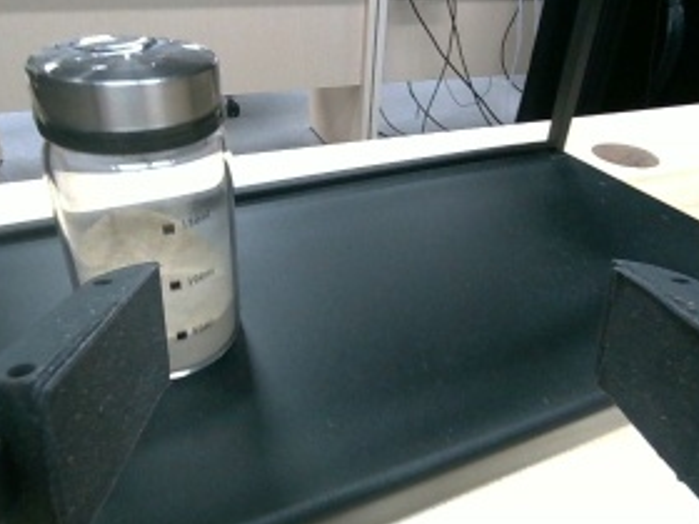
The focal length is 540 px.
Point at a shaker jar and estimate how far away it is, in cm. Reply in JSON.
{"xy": [123, 91], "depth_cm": 14.0}
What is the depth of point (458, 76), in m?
1.682
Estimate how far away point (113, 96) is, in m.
0.140
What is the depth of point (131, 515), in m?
0.152
